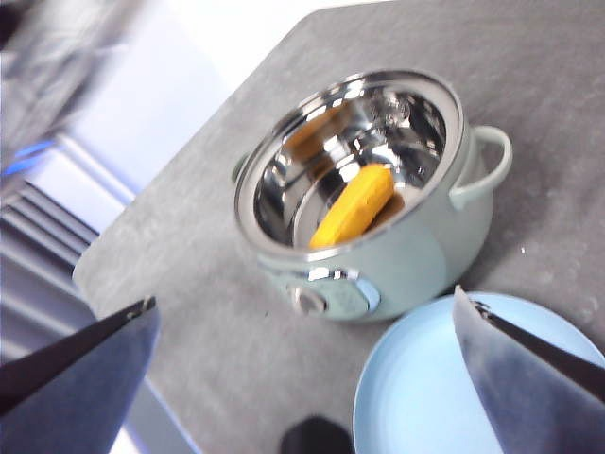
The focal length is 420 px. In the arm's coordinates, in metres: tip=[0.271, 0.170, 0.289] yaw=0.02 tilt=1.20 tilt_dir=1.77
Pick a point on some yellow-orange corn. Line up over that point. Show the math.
Yellow-orange corn: pixel (356, 202)
Going straight down, the gripper lands: below the picture
Gap right in the picture ≈ -0.028 m
Gap up in the picture ≈ 0.242 m
Picture right, in the arm's axes = (cos(yaw), sin(yaw)) = (cos(0.02), sin(0.02)) = (1.000, 0.020)
Picture up, in the arm's axes = (-sin(yaw), cos(yaw)) = (-0.020, 1.000)
Move = gap right · picture right + gap up · picture up = -0.028 · (1.000, 0.020) + 0.242 · (-0.020, 1.000) = (-0.033, 0.241) m
New position = tip + move = (0.271, 0.170) + (-0.033, 0.241) = (0.238, 0.411) m
Length of the move = √((-0.033)² + 0.241²) = 0.243 m
Lined up to begin with (within 0.02 m)? 0.243 ≥ 0.02, so no
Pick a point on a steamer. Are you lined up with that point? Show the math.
Steamer: pixel (425, 256)
Going straight down, the gripper lands: below the picture
Gap right in the picture ≈ 0.023 m
Gap up in the picture ≈ 0.163 m
Picture right, in the arm's axes = (cos(yaw), sin(yaw)) = (cos(0.02), sin(0.02)) = (1.000, 0.020)
Picture up, in the arm's axes = (-sin(yaw), cos(yaw)) = (-0.020, 1.000)
Move = gap right · picture right + gap up · picture up = 0.023 · (1.000, 0.020) + 0.163 · (-0.020, 1.000) = (0.020, 0.163) m
New position = tip + move = (0.271, 0.170) + (0.020, 0.163) = (0.291, 0.333) m
Length of the move = √(0.020² + 0.163²) = 0.164 m
Lined up (within 0.02 m)? 0.164 ≥ 0.02, so no
